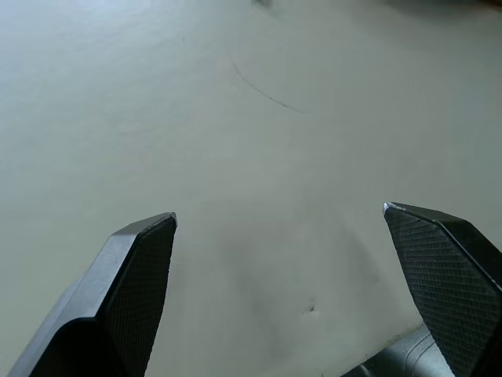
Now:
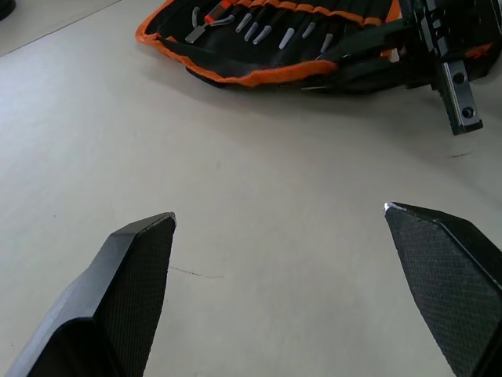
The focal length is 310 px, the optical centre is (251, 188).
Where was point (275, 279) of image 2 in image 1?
[360, 119]
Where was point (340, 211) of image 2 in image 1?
[444, 87]
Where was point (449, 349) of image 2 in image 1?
on the gripper
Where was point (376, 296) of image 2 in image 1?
[454, 157]
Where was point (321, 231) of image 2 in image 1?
[418, 97]
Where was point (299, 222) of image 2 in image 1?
[398, 85]
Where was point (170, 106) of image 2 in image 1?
out of view
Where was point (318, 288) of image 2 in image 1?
[399, 136]
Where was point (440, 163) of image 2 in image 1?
out of view
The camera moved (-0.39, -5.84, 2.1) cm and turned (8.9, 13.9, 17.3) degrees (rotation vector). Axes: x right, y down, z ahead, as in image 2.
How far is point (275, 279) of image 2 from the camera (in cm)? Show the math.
In image 1: (360, 119)
Lens distortion: small
Without the rotation = (360, 119) rotated by (-8.9, -13.9, -17.3) degrees = (264, 154)
Shift in y = 154 - 279 = -125 px
Pixels from centre = 154 - 188 = -34 px
Depth = (focal length * move down - pixels from centre * move ahead) / shift = (310 * (-5.84) - (-34) * 2.1) / (-125) = (-1810.4 - (-71.4)) / (-125) = -1739 / (-125) = 13.9 cm
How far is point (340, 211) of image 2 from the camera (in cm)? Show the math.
In image 1: (444, 87)
Lens distortion: small
Without the rotation = (444, 87) rotated by (-8.9, -13.9, -17.3) degrees = (321, 110)
Shift in y = 110 - 211 = -101 px
Pixels from centre = 110 - 188 = -78 px
Depth = (focal length * move down - pixels from centre * move ahead) / shift = (310 * (-5.84) - (-78) * 2.1) / (-101) = (-1810.4 - (-163.8)) / (-101) = -1646.6 / (-101) = 16.3 cm
